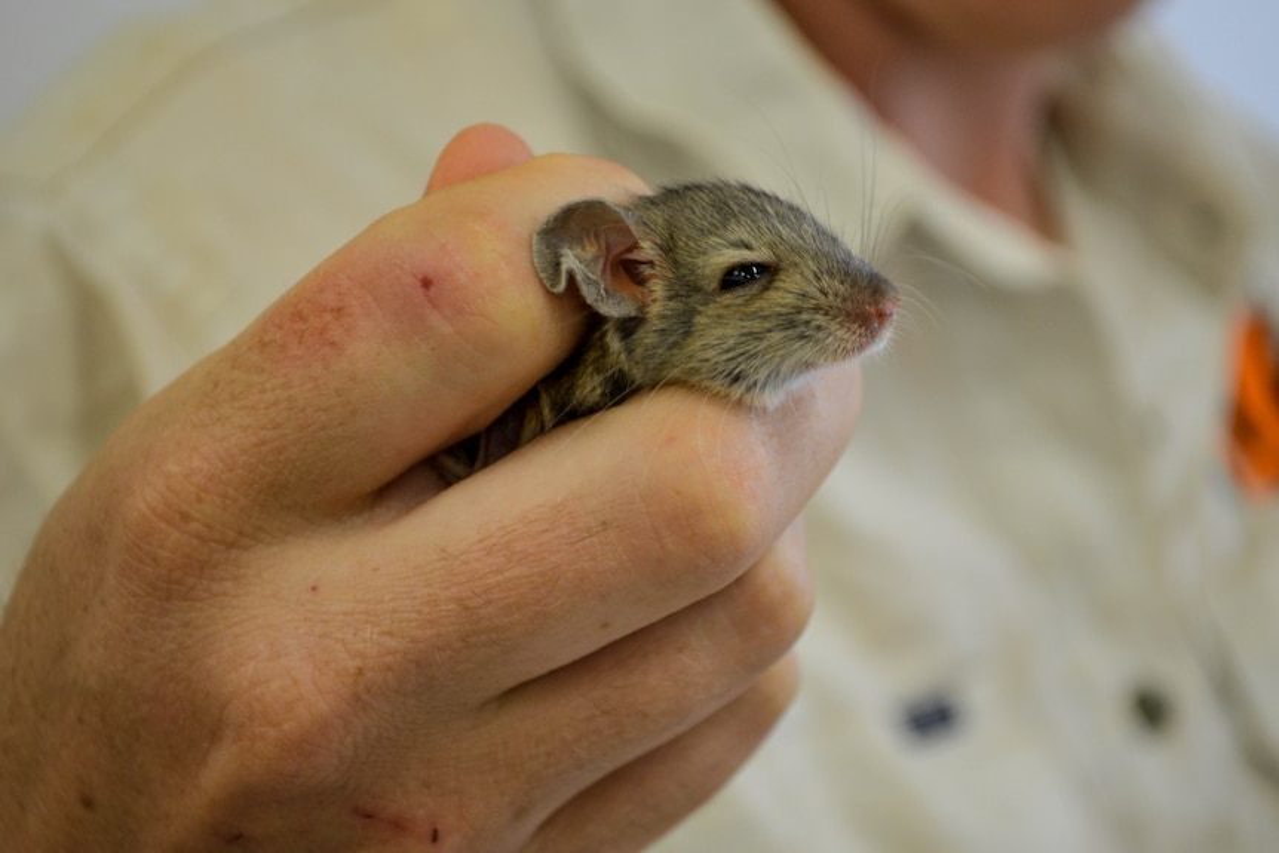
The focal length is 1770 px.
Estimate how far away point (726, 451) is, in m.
0.186
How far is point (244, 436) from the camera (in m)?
0.181
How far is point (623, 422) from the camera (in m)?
0.185
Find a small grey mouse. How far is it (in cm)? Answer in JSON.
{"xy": [689, 303], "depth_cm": 19.7}
